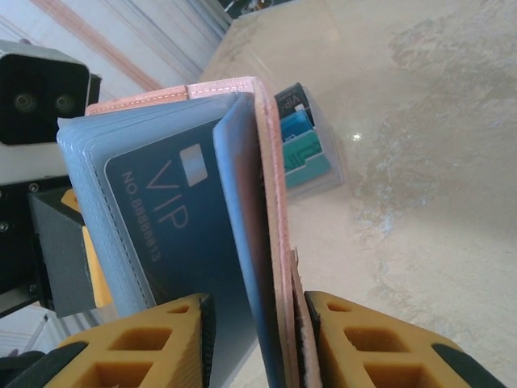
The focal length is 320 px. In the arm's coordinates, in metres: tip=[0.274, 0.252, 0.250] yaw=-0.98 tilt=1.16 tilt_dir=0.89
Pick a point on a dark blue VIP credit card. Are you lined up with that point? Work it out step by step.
Dark blue VIP credit card: at (174, 218)
Going straight down, the gripper lands at: (428, 371)
Offset right in the picture ~ -0.010 m
Offset up in the picture ~ 0.020 m
Picture right, in the arm's axes = (cos(yaw), sin(yaw)) = (cos(-0.98), sin(-0.98)) = (0.557, -0.830)
Picture up, in the arm's axes = (-sin(yaw), cos(yaw)) = (0.830, 0.557)
Move = offset right * picture right + offset up * picture up = -0.010 * (0.557, -0.830) + 0.020 * (0.830, 0.557) = (0.011, 0.019) m
Target = tip + move = (0.274, 0.252) + (0.011, 0.019) = (0.285, 0.271) m
Distance to move = sqrt(0.011**2 + 0.019**2) = 0.022 m
Lined up (within 0.02 m)? 0.022 >= 0.02, so no
